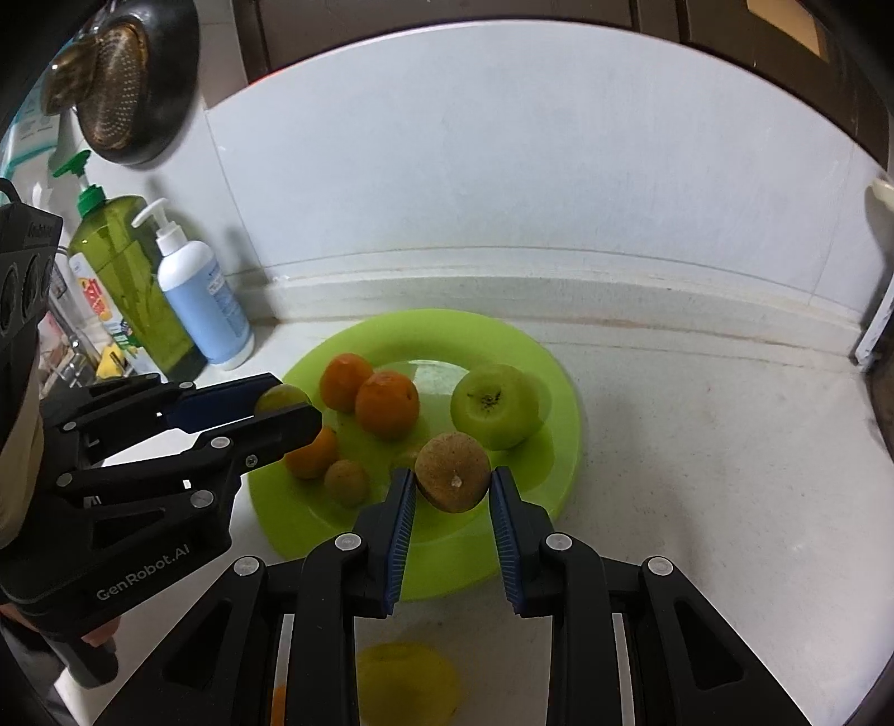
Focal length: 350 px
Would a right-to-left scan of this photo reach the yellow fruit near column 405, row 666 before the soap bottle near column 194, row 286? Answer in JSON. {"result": "yes"}
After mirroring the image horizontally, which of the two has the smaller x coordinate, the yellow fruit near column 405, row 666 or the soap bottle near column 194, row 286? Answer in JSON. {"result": "the yellow fruit"}
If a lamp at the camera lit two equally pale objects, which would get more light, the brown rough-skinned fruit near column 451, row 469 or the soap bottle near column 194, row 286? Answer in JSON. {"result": "the brown rough-skinned fruit"}
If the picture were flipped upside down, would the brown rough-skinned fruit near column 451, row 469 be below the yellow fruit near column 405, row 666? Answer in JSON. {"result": "yes"}
